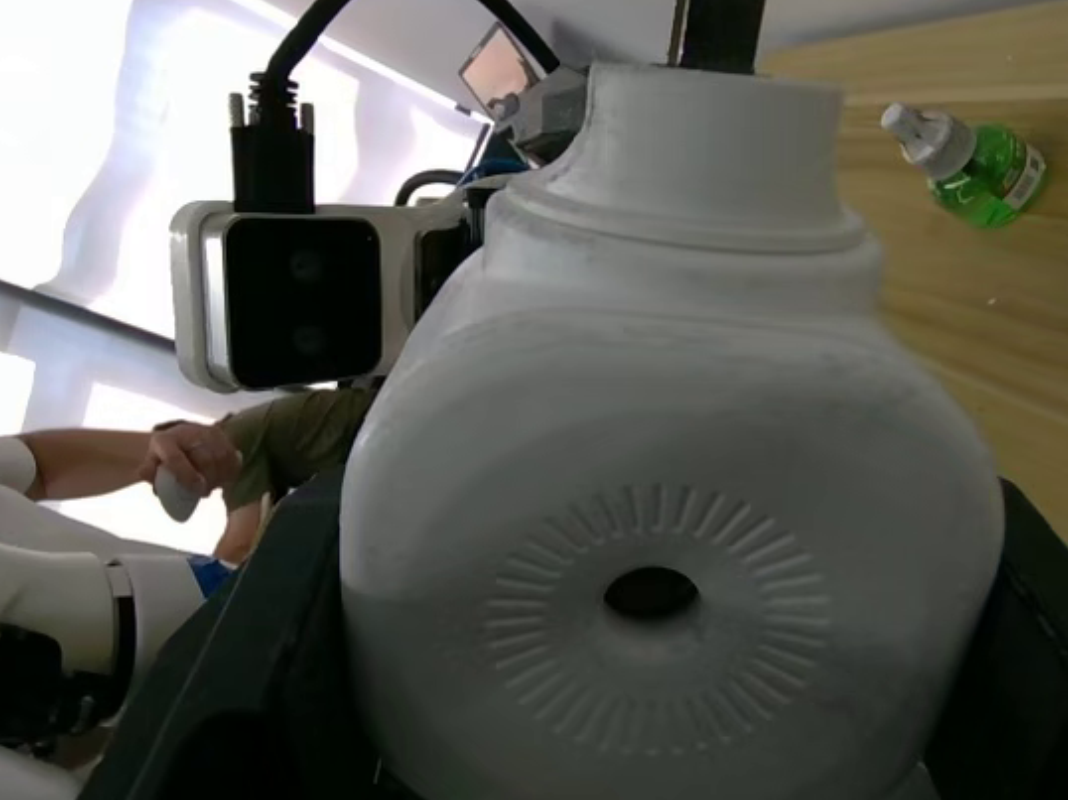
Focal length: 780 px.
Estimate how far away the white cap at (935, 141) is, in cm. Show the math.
Actual size ≈ 4.5 cm
Opposite edges: (891, 106), (964, 164)
Apparent size = √((964 − 891)² + (164 − 106)²) = 93 px
Depth = focal length × actual size ÷ apparent size = 780 × 4.5 ÷ 93 = 37.7 cm
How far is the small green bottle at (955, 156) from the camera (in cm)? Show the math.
Actual size ≈ 8.2 cm
Opposite edges: (884, 117), (1031, 199)
Apparent size = √((1031 − 884)² + (199 − 117)²) = 168 px
Depth = focal length × actual size ÷ apparent size = 780 × 8.2 ÷ 168 = 38.1 cm
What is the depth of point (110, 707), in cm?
29.4
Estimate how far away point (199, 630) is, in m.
0.066
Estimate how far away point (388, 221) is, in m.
0.197
